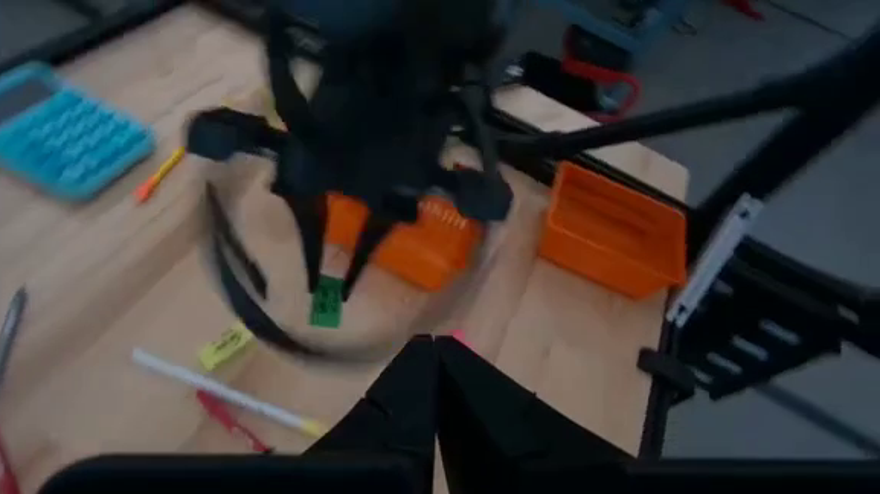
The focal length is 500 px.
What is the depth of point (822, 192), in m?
2.265
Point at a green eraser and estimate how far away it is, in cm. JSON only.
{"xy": [325, 304], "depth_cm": 30.5}
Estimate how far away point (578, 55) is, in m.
2.162
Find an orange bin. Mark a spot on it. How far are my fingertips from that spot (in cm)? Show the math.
Where the fingertips would meet: pixel (440, 365), depth ≈ 11.0 cm
Orange bin: pixel (616, 230), depth ≈ 59.8 cm
Forward = object depth - fingertip depth = 59.8 - 11.0 = 48.8 cm
Right of the fingertips ≈ 25.9 cm
Down from the fingertips ≈ -7.7 cm
Straight-line distance = √(forward² + right² + down²) = √(48.8² + 25.9² + (-7.7)²) = 55.8 cm
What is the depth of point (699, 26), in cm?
306.7
